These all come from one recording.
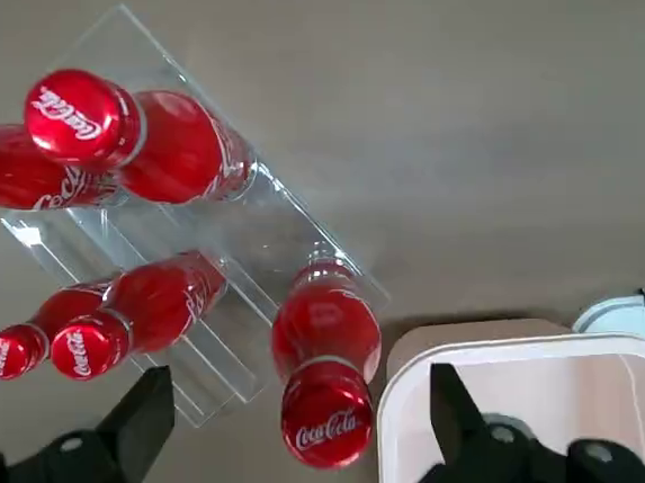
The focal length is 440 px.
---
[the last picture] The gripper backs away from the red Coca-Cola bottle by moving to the right.
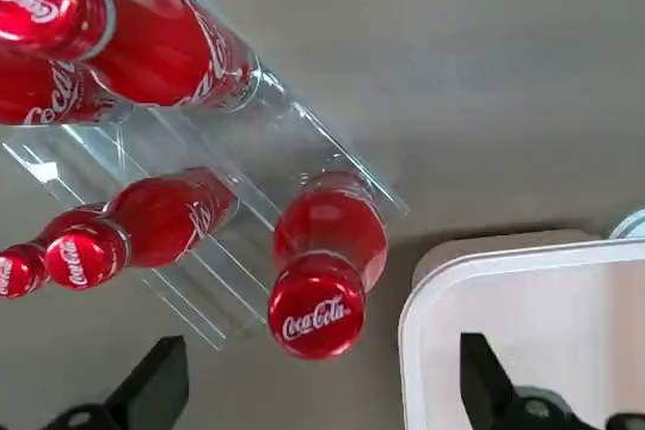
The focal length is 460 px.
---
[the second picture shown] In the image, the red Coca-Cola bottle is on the left.
